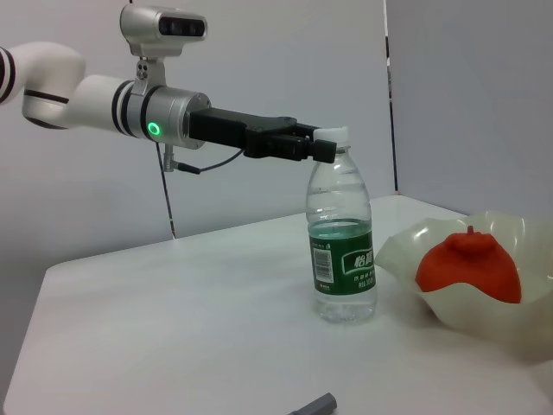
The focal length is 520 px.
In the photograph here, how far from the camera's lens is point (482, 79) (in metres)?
0.691

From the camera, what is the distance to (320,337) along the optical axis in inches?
18.54

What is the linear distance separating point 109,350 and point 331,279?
21.9 cm

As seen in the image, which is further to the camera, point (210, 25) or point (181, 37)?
point (210, 25)

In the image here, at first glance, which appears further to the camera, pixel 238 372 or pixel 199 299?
pixel 199 299

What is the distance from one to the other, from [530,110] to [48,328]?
0.598 metres

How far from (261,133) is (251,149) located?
1.7 centimetres

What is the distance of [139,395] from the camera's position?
16.42 inches

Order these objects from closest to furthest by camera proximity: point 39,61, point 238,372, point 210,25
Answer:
point 238,372, point 39,61, point 210,25

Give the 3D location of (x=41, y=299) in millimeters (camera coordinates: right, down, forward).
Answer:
(-295, 112, 649)

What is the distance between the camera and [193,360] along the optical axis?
45.9 cm

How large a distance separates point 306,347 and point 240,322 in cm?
8.8

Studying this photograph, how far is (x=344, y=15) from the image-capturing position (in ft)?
2.800

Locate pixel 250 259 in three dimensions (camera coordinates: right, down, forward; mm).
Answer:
(-43, 69, 700)

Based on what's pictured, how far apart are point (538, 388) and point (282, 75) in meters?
0.617

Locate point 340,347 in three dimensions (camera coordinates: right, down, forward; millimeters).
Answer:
(50, 119, 452)

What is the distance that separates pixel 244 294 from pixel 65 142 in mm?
397

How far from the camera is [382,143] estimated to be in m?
0.923

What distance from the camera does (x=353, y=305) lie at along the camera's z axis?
0.479 m

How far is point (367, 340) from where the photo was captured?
458 mm

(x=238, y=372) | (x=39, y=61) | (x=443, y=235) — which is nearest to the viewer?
(x=238, y=372)

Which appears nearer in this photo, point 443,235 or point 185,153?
point 443,235

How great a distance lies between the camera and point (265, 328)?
50.3 cm
